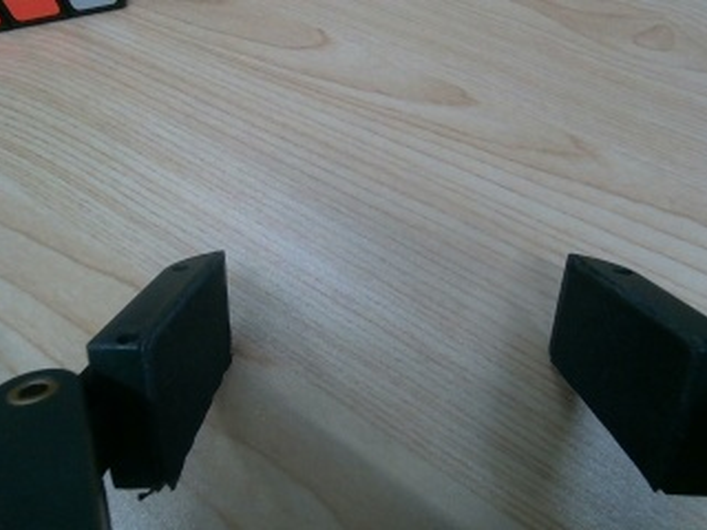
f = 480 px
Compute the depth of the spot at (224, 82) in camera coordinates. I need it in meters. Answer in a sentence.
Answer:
The range from the camera to the spot at (224, 82) is 0.143 meters.
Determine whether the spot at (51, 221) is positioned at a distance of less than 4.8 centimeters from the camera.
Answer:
No.
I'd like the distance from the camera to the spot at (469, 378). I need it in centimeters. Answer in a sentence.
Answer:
The distance from the camera to the spot at (469, 378) is 10.1 centimeters.
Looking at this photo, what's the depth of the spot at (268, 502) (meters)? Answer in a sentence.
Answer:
Measured from the camera, the spot at (268, 502) is 0.089 meters away.
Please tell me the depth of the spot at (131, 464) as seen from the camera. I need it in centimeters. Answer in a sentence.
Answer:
From the lens, the spot at (131, 464) is about 6.0 centimeters away.
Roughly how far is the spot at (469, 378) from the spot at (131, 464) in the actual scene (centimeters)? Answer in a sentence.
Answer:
The spot at (469, 378) and the spot at (131, 464) sit about 6.7 centimeters from each other.
